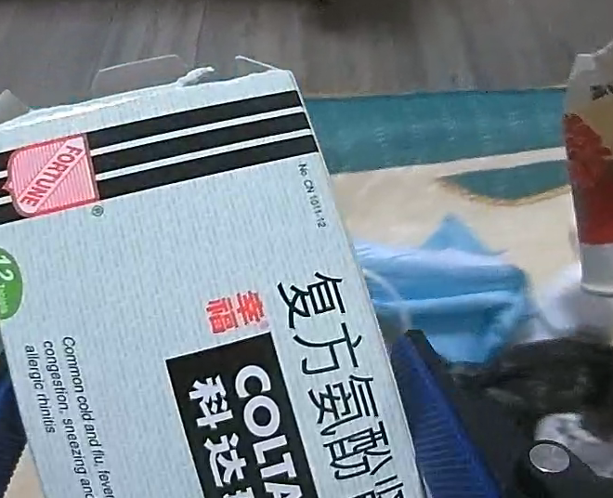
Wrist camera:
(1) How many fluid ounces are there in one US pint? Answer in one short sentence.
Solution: There are 16 fluid ounces in one US pint.
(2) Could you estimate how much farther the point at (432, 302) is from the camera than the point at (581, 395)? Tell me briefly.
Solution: Roughly 43 millimeters.
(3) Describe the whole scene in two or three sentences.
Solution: A pale medicine box with Chinese and English text is tilted in the foreground, in front of a dark blue ridged gripper jaw. Behind it are a crumpled light blue item, a red and white object at the right edge, and some dark, cluttered items at the lower right. They are on a cream and teal surface, with a greyish wood-look floor at the top.
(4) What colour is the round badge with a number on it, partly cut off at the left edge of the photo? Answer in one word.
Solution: Green
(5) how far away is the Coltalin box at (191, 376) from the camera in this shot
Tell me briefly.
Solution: Roughly 99 millimeters.
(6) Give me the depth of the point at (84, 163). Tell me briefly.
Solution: Maybe 103 millimeters.
